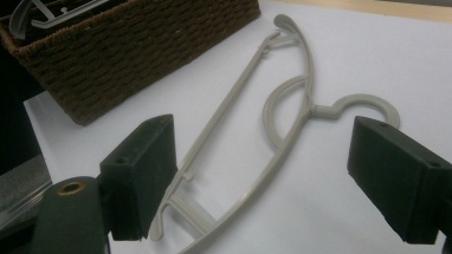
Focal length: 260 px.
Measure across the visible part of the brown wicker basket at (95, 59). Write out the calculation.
Physical size: about 37.3 cm
Opposite edges: (32, 74), (259, 11)
Size in pixels = sqrt((259 - 32)^2 + (74 - 11)^2) = 236 px
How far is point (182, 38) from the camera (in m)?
0.411
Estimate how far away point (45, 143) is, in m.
0.356
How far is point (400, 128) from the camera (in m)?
0.247
